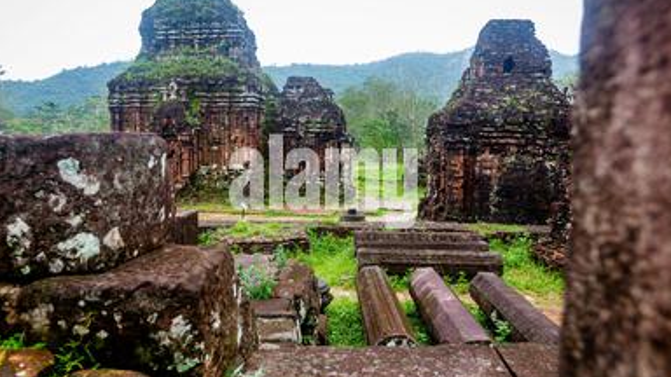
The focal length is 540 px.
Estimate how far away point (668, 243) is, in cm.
137.5
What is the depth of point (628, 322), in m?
1.424
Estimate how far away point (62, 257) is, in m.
2.155
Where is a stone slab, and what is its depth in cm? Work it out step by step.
Pixel: (145, 318)
Endpoints: (11, 309), (238, 327)
Apparent size = sqrt((238 - 11)**2 + (327 - 309)**2) = 228 px
Physical size ~ 89.7 cm
Distance from the camera = focal length * physical size / apparent size = 540 * 89.7 / 228 = 212.4 cm
